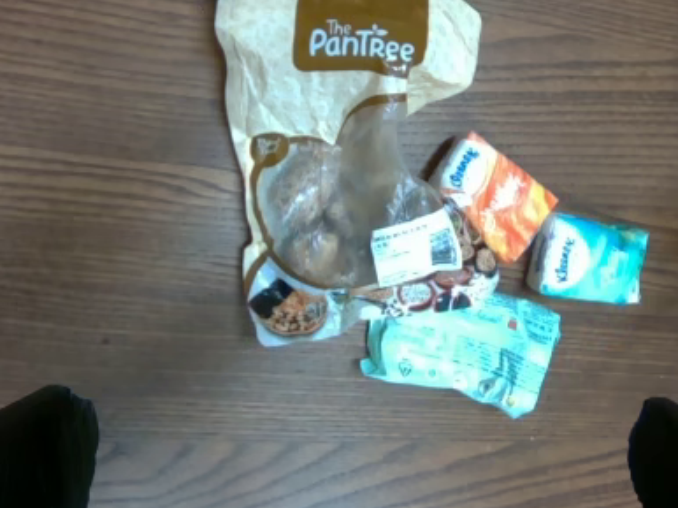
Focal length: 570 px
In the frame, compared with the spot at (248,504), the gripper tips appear higher.
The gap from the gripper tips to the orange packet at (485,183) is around 270mm.
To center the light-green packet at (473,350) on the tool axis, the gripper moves 71mm to the right and 151mm down.
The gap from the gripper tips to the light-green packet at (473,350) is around 264mm.
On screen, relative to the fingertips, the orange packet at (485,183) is higher.
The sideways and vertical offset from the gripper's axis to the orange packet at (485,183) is 78mm to the right and 61mm down.
